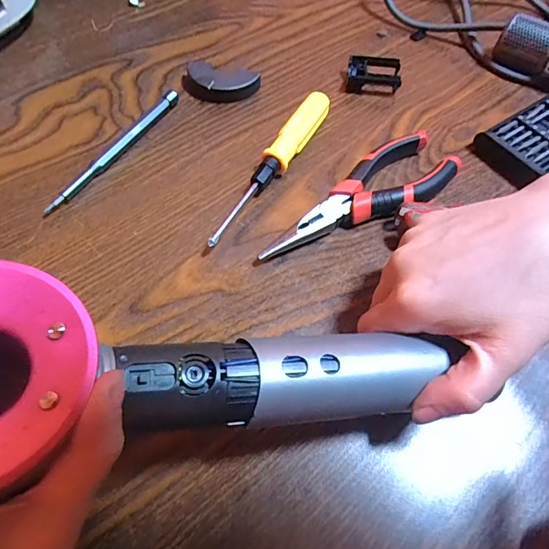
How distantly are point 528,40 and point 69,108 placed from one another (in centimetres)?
37.8

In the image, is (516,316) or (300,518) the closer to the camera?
(516,316)

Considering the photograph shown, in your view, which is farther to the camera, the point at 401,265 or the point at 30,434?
the point at 401,265

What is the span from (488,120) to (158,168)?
266mm

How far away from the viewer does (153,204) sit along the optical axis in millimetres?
298

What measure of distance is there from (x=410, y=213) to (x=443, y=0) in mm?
300

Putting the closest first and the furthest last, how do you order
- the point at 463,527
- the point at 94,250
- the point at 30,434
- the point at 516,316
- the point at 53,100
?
1. the point at 30,434
2. the point at 516,316
3. the point at 463,527
4. the point at 94,250
5. the point at 53,100

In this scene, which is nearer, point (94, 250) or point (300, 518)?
point (300, 518)

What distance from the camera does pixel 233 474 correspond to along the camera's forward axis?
0.704 ft

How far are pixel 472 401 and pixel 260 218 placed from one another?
0.173 meters

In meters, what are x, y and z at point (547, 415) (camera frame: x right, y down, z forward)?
(0.148, 0.077, 0.236)

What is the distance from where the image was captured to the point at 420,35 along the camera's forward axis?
0.403 m

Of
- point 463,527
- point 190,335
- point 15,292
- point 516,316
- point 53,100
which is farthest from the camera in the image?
point 53,100

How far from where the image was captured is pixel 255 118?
34.4 cm

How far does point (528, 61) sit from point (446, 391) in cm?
32.3

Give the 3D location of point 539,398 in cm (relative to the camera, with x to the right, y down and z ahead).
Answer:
(14.7, 6.8, 24.0)

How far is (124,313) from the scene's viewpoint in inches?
10.07

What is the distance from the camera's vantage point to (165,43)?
15.08 inches

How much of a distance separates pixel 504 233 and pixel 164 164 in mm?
229

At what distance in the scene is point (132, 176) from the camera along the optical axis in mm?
309

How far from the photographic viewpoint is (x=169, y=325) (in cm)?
25.3

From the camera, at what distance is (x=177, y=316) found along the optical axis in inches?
10.10

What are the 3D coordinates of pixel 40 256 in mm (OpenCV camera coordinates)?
(-146, -11, 272)
